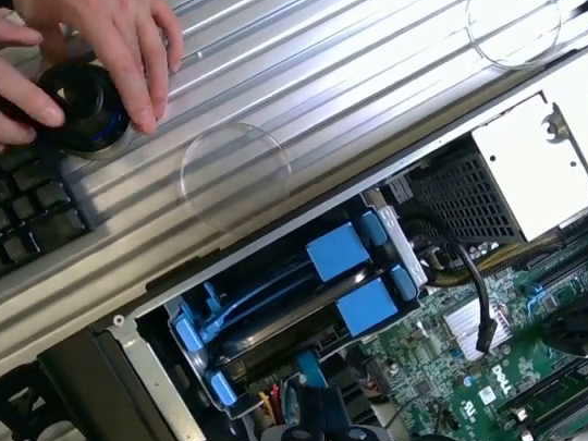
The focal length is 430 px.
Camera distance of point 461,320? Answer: 35.8 cm
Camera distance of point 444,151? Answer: 24.2 cm
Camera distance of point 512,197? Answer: 21.7 cm
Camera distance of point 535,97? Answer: 22.0 cm
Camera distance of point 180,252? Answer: 36.8 cm
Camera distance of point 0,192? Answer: 32.0 cm
